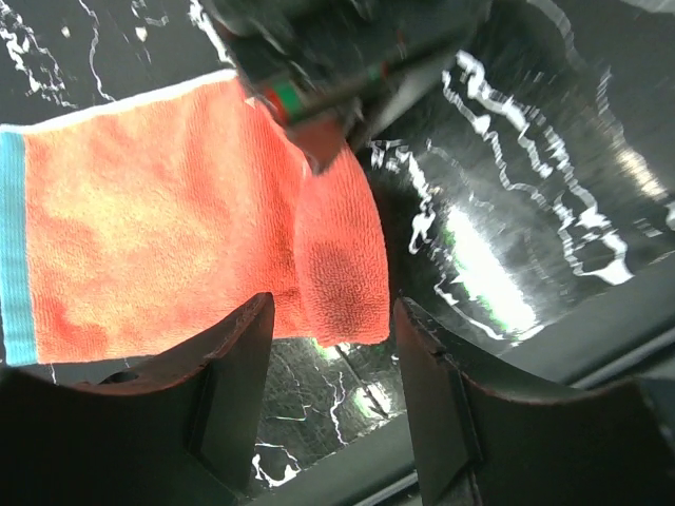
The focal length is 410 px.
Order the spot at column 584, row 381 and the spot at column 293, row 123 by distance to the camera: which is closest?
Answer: The spot at column 293, row 123 is nearer the lens.
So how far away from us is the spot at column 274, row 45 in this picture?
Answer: 8.2 cm, roughly.
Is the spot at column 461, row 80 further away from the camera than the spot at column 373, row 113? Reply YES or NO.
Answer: YES.
